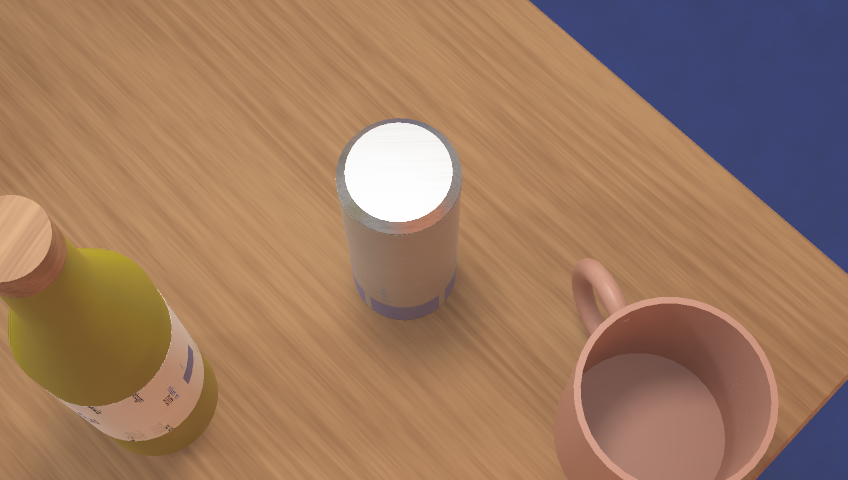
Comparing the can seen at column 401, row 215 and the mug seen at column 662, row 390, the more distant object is the mug.
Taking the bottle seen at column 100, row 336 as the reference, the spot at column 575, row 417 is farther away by 0.070 meters.
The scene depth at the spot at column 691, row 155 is 0.646 meters.
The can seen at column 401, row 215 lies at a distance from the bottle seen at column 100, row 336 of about 0.129 meters.
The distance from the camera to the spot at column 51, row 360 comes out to 0.445 meters.
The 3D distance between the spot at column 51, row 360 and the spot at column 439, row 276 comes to 0.190 meters.
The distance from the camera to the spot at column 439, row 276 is 0.565 meters.
